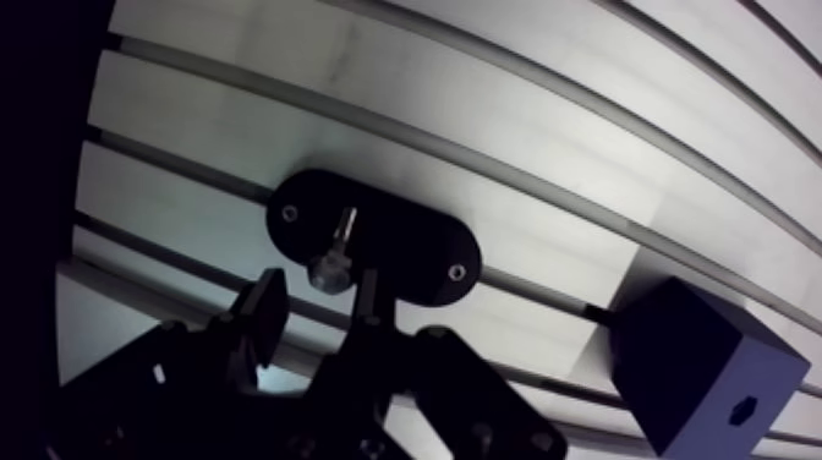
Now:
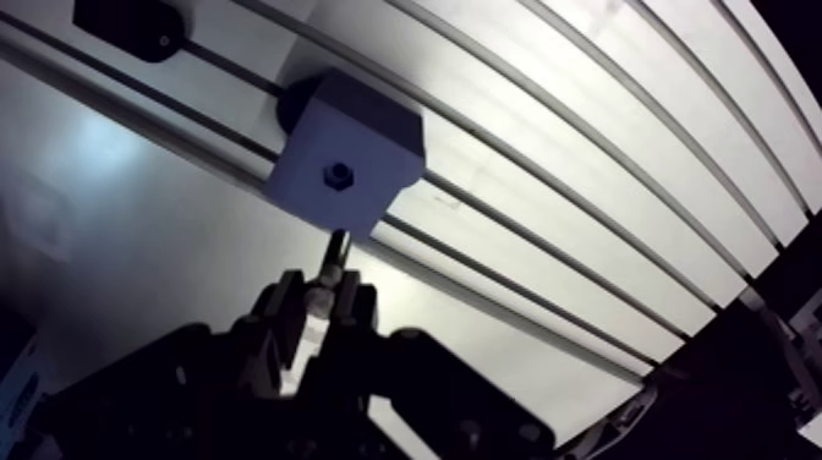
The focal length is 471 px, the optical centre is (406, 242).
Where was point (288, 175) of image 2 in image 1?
[696, 429]
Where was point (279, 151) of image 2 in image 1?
[601, 386]
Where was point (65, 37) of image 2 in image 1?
[241, 268]
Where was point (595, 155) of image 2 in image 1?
out of view
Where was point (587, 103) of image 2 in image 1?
out of view
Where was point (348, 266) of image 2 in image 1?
out of view
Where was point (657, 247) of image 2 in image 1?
out of view
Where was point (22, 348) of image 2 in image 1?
out of view
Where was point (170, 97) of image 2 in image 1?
hidden
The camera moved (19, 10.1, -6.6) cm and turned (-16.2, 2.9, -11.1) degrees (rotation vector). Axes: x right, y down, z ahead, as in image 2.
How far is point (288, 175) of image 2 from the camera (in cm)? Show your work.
Match in image 1: (696, 429)
Lens distortion: too large to triangulate
Depth by eye ≈ 27.8 cm
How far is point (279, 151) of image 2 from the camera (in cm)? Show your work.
Match in image 1: (601, 386)
Lens distortion: too large to triangulate
Depth by eye ≈ 34.4 cm
